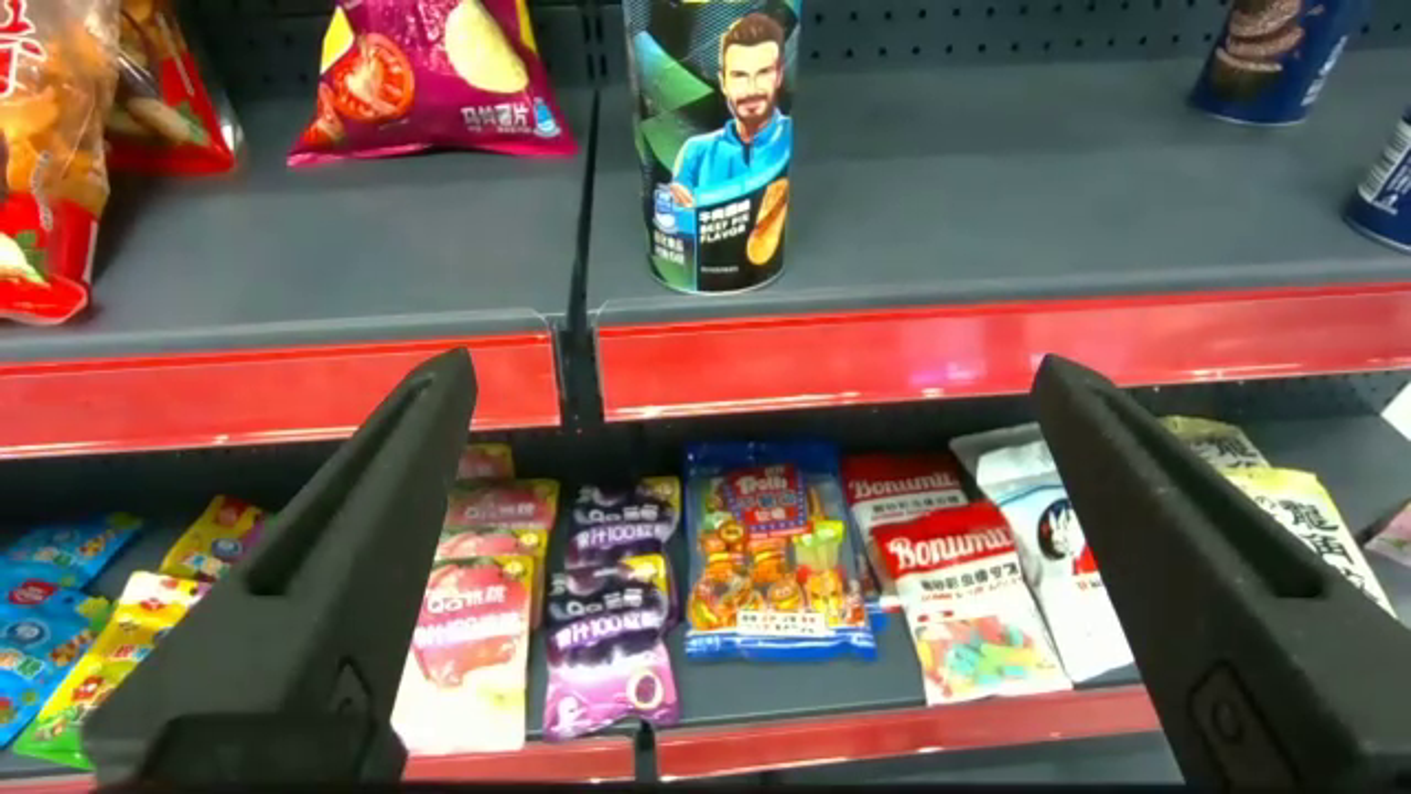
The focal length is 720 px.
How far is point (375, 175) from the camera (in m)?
0.417
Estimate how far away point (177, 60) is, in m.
0.422
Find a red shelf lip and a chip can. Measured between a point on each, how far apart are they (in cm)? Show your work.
Red shelf lip: at (781, 362), depth: about 30.2 cm
Chip can: at (713, 47), depth: about 24.1 cm
Gap in the image plane: about 10.7 cm
Depth gap = 30.2 - 24.1 = 6.1 cm
Total distance = sqrt(gap in the image plane^2 + depth gap^2) = sqrt(10.7^2 + 6.1^2) = 12.3 cm
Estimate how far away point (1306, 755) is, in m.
0.068
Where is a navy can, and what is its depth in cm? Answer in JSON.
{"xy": [1282, 43], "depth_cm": 41.3}
